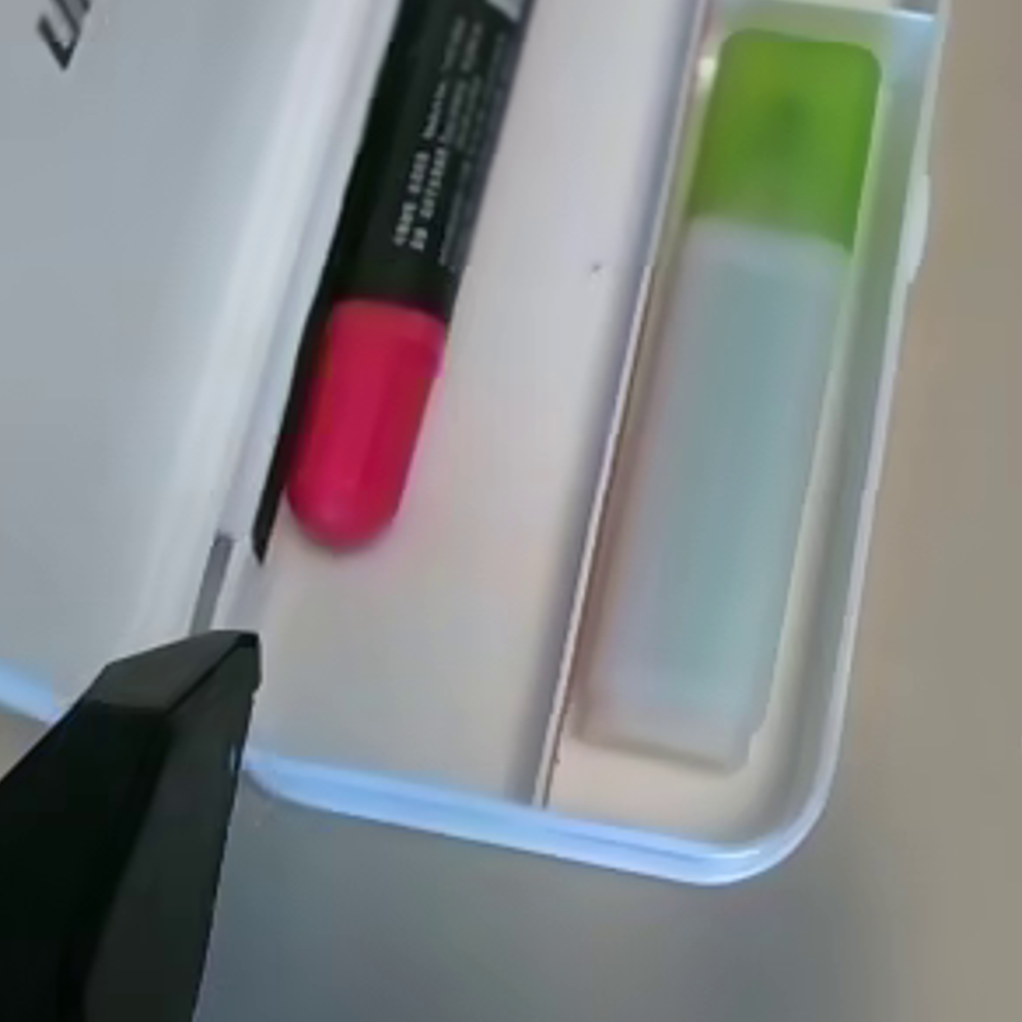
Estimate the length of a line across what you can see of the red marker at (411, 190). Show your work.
Real size ≈ 1.9 cm
Edge pixels: (356, 175), (477, 209)
Apparent size = √((477 - 356)² + (209 - 175)²) = 126 px
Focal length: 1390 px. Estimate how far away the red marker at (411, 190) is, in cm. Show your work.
Distance from the camera = focal length × real size / apparent size = 1390 × 1.9 / 126 = 21.0 cm
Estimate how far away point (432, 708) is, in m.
0.20
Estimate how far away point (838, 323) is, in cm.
20.7
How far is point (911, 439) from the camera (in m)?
0.21
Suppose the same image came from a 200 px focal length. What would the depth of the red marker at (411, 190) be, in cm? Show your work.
Distance from the camera = focal length × real size / apparent size = 200 × 1.9 / 126 = 3.0 cm
